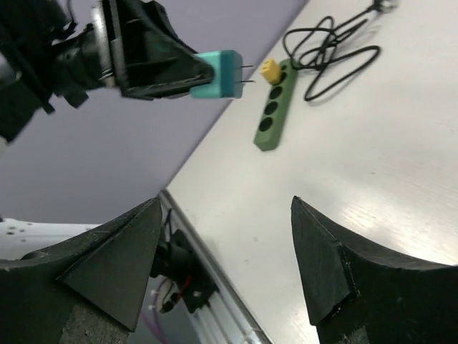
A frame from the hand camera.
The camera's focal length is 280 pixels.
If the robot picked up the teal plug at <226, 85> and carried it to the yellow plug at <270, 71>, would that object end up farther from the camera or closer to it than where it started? farther
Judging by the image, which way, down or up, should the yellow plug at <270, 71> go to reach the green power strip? down
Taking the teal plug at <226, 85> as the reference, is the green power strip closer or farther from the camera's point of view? farther
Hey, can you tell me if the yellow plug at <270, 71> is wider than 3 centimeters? yes
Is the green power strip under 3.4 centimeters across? no
